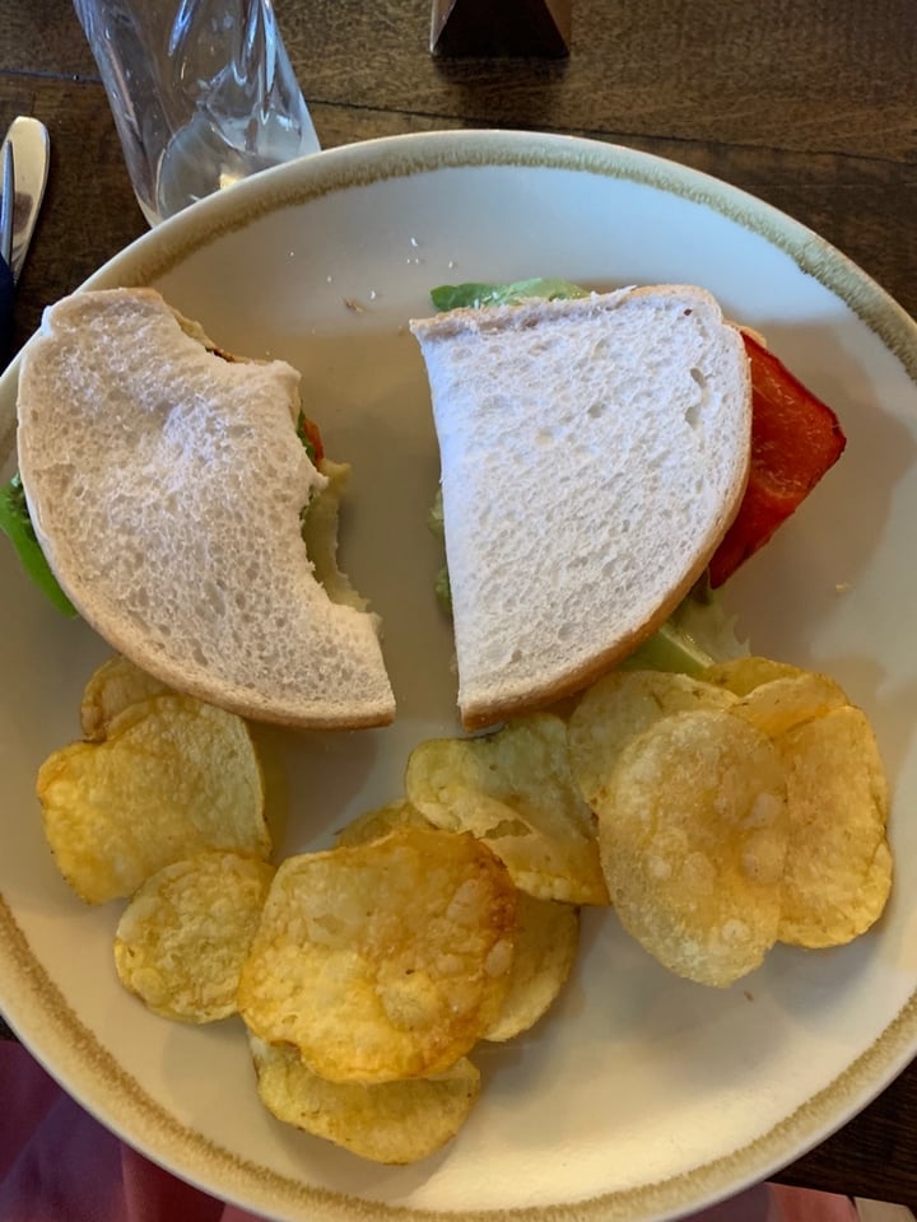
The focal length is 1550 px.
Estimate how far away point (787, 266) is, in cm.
41.1
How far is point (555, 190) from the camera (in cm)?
41.9
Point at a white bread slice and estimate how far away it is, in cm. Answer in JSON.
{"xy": [580, 480], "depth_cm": 39.4}
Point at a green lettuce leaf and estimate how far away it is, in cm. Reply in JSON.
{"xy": [502, 293], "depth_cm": 42.2}
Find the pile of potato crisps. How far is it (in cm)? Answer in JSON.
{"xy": [464, 873], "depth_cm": 36.5}
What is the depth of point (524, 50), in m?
0.448
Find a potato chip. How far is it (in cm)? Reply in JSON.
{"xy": [382, 956], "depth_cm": 36.8}
